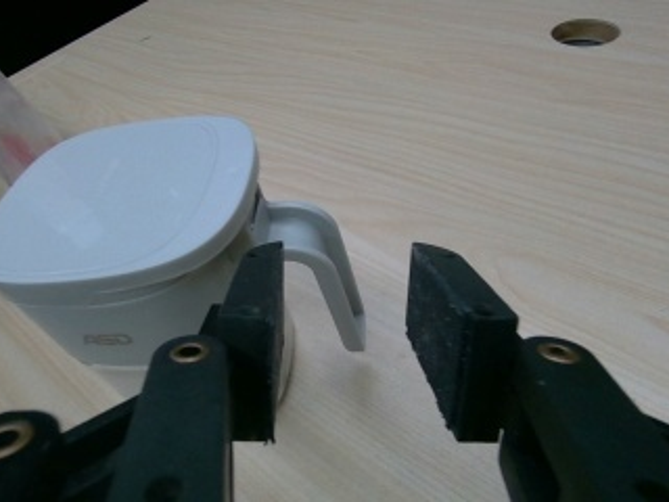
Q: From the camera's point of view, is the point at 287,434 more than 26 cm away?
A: no
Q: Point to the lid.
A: 126,206
